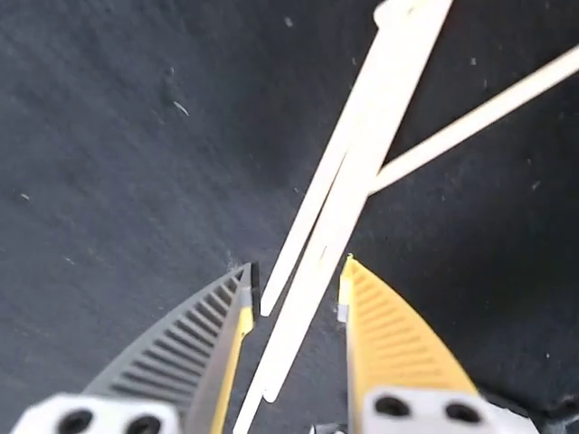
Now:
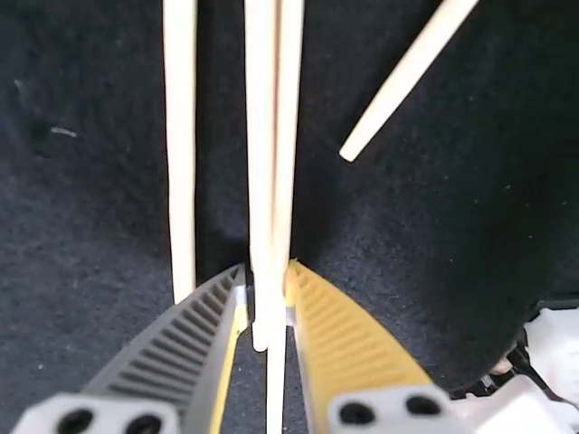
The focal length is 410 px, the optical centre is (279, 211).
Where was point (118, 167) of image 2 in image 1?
[202, 143]
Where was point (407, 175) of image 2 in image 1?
[381, 230]
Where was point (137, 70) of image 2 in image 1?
[244, 91]
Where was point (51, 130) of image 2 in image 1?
[174, 103]
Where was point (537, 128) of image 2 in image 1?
[477, 235]
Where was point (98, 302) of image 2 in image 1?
[138, 228]
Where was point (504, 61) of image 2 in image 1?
[467, 180]
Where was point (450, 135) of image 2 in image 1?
[418, 214]
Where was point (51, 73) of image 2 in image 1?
[195, 72]
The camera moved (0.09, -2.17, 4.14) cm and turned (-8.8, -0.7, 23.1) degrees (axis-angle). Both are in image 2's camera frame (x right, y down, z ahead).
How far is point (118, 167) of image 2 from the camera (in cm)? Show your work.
Match in image 1: (202, 143)
Lens distortion: small
With the camera's turn undone = (202, 143) rotated by (8.8, 0.7, -23.1) degrees = (171, 115)
Shift in x = 171 - 118 = 53 px
Pixels from centre = 171 - 279 = -108 px
Depth = (focal length * move right - pixels from centre * move ahead) / shift = (410 * 0.09 - (-108) * 4.14) / 53 = (36.9 - (-447.12)) / 53 = 484.02 / 53 = 9.1 cm
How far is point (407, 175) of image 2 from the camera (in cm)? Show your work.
Match in image 1: (381, 230)
Lens distortion: small
With the camera's turn undone = (381, 230) rotated by (8.8, 0.7, -23.1) degrees = (374, 125)
Shift in y = 125 - 175 = -50 px
Pixels from centre = 125 - 211 = -86 px
Depth = (focal length * move down - pixels from centre * move ahead) / shift = (410 * (-2.17) - (-86) * 4.14) / (-50) = (-889.7 - (-356.04)) / (-50) = -533.66 / (-50) = 10.7 cm
